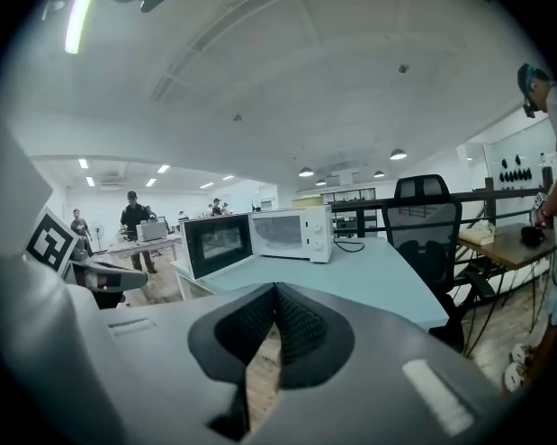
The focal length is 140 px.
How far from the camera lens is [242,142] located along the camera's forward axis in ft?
10.06

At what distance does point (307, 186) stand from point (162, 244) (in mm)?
5732

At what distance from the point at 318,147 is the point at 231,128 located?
2.80 m

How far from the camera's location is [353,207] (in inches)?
41.09

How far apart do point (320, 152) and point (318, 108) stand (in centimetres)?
182.4

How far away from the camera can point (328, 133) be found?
3.36 meters

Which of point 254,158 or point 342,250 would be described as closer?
point 342,250

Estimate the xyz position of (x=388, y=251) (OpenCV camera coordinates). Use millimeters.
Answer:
(607, 163, 634)

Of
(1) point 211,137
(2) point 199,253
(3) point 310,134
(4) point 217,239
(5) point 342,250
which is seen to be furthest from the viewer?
(3) point 310,134

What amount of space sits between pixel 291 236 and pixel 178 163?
3.03 metres

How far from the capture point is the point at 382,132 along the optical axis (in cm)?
284.9

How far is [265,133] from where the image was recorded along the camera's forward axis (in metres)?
3.21

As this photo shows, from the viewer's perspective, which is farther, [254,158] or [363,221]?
[254,158]

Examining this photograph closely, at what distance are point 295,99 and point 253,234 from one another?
314.4 cm

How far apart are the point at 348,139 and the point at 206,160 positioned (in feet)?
13.27

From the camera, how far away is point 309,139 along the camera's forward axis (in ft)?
11.99

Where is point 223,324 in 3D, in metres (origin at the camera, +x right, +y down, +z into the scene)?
(-0.027, 0.052, 0.057)

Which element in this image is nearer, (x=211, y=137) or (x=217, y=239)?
(x=217, y=239)

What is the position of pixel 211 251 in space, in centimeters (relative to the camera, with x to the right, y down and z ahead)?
(-30.6, 13.3, 57.9)

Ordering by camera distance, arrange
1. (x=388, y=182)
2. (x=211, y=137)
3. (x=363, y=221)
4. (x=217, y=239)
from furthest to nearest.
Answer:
(x=388, y=182)
(x=211, y=137)
(x=363, y=221)
(x=217, y=239)

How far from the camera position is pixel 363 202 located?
1.01 metres

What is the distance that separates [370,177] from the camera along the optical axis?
4892 millimetres

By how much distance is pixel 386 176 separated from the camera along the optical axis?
468.2 centimetres
